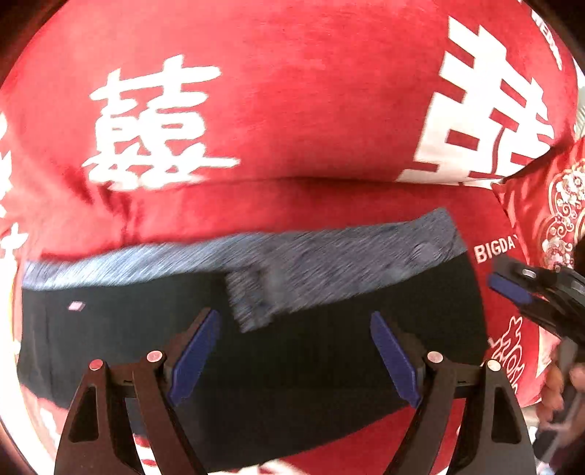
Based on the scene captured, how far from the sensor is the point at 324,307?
0.175 m

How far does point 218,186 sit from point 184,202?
45mm

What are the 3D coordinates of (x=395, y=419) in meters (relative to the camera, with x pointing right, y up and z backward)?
(0.092, -0.154, -0.145)

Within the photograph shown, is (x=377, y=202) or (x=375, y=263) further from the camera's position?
(x=377, y=202)

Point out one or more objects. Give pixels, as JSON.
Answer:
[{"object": "red embroidered pillow", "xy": [559, 219]}, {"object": "red quilt", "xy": [292, 110]}, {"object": "black pants", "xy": [110, 328]}]

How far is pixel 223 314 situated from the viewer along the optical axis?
0.552 ft

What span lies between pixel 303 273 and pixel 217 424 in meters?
0.147

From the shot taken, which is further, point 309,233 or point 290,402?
point 309,233

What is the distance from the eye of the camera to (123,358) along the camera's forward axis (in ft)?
0.462

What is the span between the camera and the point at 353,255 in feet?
0.635

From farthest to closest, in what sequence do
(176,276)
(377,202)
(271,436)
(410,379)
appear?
(377,202)
(176,276)
(271,436)
(410,379)

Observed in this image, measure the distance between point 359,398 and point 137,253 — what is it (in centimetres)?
24.6

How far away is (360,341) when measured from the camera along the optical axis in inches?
6.52

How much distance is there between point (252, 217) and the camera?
242 mm

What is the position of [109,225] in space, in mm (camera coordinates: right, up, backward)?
(-237, 30, -216)

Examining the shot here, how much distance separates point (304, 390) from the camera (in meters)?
0.149

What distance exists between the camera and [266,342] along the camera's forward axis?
161 millimetres

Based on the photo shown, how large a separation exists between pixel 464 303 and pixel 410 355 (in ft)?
0.570
